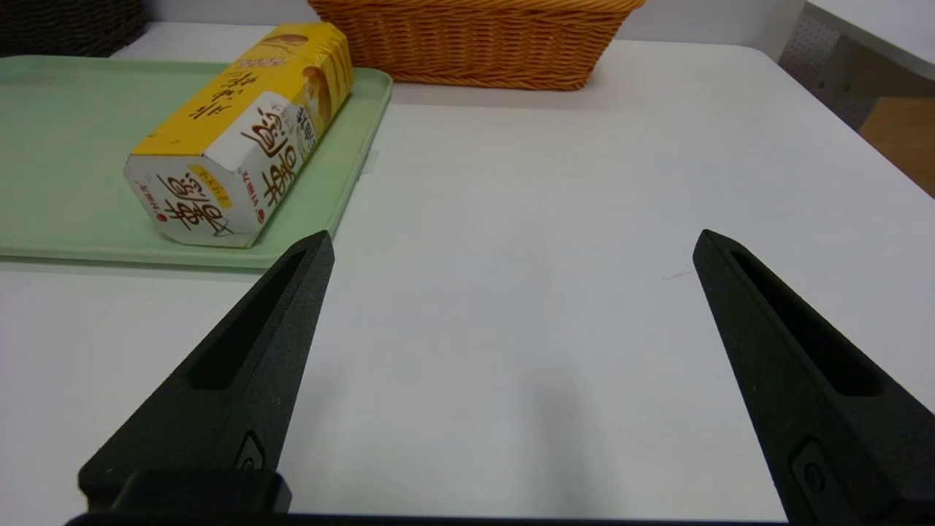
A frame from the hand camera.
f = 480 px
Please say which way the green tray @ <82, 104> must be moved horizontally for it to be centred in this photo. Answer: right
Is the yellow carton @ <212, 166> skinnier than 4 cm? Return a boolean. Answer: false
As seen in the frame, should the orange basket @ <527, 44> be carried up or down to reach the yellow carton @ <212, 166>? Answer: down
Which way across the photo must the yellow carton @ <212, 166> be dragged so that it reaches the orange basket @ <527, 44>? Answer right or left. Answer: right
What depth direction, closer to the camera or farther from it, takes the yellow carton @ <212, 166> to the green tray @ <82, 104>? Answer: farther
